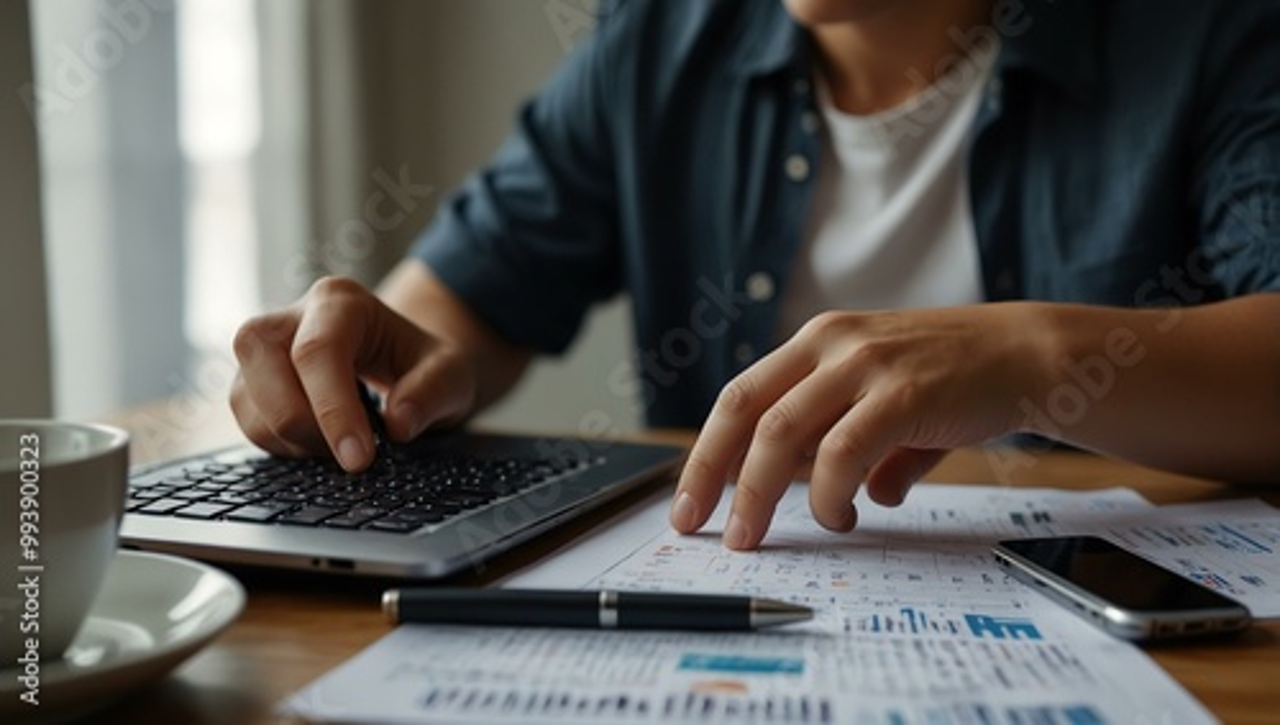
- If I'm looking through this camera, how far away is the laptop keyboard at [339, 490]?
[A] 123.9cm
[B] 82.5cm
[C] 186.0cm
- B
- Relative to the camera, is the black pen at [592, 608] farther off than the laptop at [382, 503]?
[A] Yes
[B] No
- B
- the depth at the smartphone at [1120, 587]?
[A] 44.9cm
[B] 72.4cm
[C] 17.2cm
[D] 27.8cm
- B
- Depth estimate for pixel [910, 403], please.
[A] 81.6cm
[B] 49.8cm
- A
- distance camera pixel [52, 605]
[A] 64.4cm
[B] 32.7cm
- A
